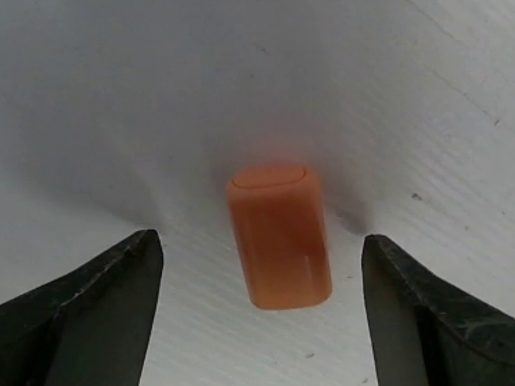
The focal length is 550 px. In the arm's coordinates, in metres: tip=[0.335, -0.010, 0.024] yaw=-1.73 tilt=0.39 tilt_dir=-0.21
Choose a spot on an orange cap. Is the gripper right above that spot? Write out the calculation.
Orange cap: at (278, 238)
Where the gripper would land: (259, 244)
Offset right in the image ≈ 0.005 m
Offset up in the image ≈ 0.008 m
Image right, in the arm's axes = (cos(yaw), sin(yaw)) = (cos(-1.73), sin(-1.73)) = (-0.159, -0.987)
Image up, in the arm's axes = (-sin(yaw), cos(yaw)) = (0.987, -0.159)
Move = offset right × image right + offset up × image up = 0.005 × (-0.159, -0.987) + 0.008 × (0.987, -0.159) = (0.007, -0.006) m
Goal = tip + move = (0.335, -0.010) + (0.007, -0.006) = (0.342, -0.016) m
Length of the move = √(0.007² + (-0.006)²) = 0.009 m
Lined up (within 0.02 m)? 0.009 < 0.02, so yes
